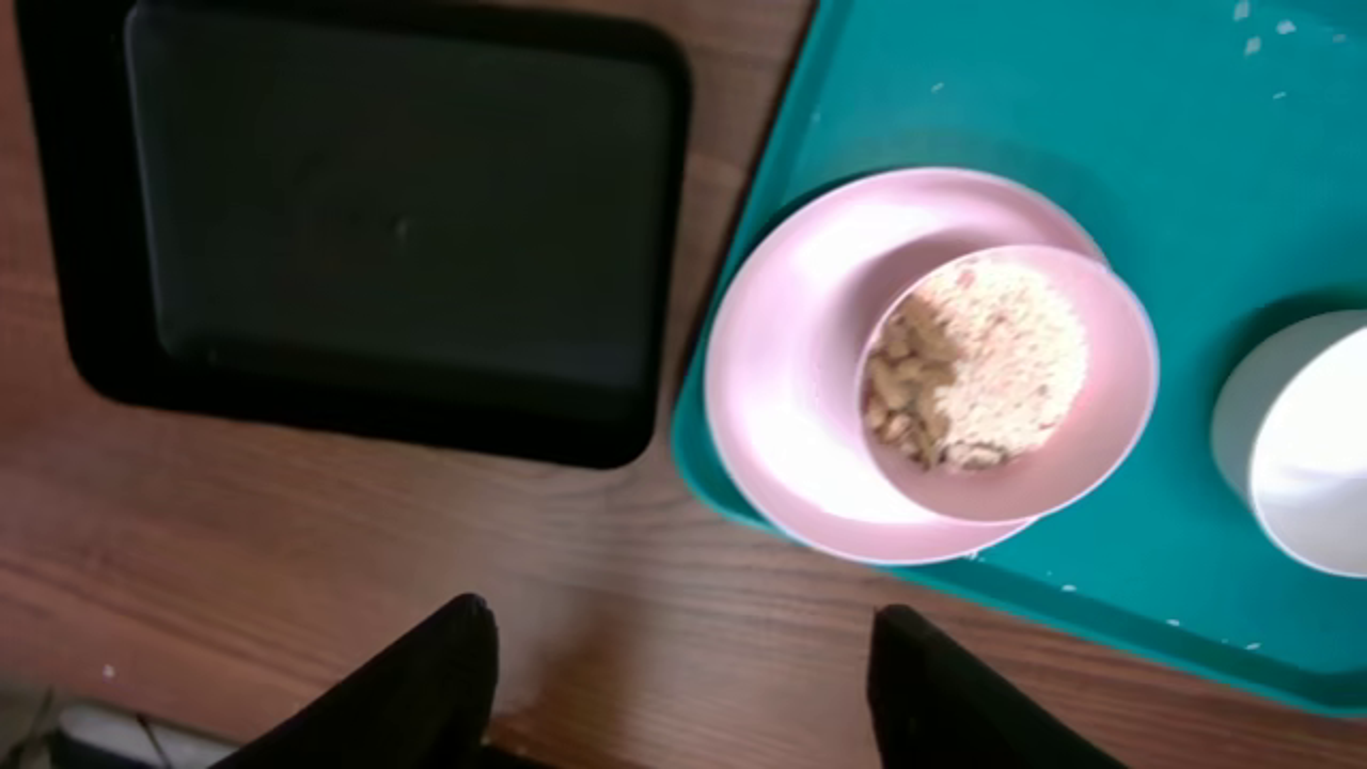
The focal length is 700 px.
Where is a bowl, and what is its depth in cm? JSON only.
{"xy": [1316, 349], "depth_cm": 28.7}
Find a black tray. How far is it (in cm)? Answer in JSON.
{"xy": [364, 182], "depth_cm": 31.8}
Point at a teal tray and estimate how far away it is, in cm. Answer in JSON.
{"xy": [1184, 135], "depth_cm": 29.2}
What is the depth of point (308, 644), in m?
0.403
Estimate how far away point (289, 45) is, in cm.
30.1
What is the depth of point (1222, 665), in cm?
36.3
